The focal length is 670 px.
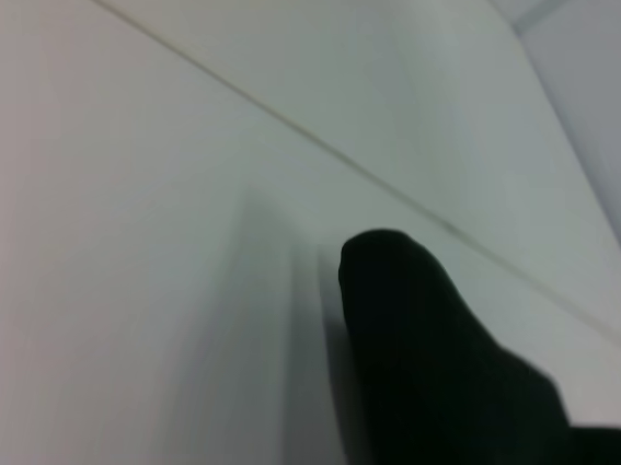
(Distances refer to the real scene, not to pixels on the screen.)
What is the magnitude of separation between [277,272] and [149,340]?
0.076 meters

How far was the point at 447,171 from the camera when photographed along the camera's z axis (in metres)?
0.485

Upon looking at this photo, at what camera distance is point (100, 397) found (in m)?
0.176

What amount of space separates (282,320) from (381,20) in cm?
37.1

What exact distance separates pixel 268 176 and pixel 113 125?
0.264 feet

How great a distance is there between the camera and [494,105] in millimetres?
702

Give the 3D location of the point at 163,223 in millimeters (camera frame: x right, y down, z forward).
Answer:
(-50, -3, 228)

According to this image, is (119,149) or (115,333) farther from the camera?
(119,149)

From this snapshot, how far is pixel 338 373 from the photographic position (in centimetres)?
26.1

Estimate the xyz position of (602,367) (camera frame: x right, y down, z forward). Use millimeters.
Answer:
(232, 107, 533)

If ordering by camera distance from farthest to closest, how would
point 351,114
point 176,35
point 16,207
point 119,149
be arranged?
point 351,114
point 176,35
point 119,149
point 16,207

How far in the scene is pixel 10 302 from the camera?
17.1 cm

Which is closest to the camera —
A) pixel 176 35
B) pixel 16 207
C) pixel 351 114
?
pixel 16 207

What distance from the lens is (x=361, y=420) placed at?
258 millimetres

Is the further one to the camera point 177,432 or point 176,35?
point 176,35

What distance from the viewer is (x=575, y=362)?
0.489 meters

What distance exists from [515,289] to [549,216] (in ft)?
0.674

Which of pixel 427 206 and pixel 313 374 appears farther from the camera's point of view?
pixel 427 206

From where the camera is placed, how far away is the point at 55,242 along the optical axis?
7.50 inches

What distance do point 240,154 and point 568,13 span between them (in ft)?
2.832

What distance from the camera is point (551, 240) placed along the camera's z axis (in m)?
0.609

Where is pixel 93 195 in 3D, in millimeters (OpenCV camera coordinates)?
(-68, -12, 211)
